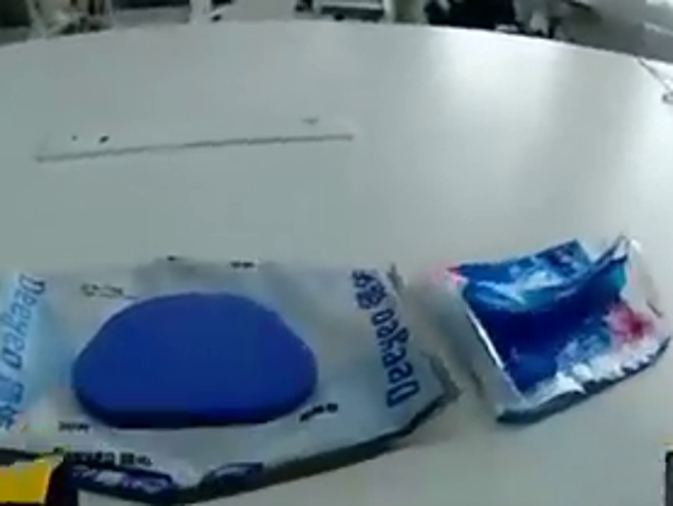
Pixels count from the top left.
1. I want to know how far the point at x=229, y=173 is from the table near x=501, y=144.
~270 millimetres.
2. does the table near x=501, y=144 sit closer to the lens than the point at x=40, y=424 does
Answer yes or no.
No.
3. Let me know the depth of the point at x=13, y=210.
~332 millimetres.
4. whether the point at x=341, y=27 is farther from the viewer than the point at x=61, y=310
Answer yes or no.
Yes.
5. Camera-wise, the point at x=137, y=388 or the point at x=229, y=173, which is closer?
The point at x=137, y=388.
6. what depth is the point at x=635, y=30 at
~1846 millimetres.
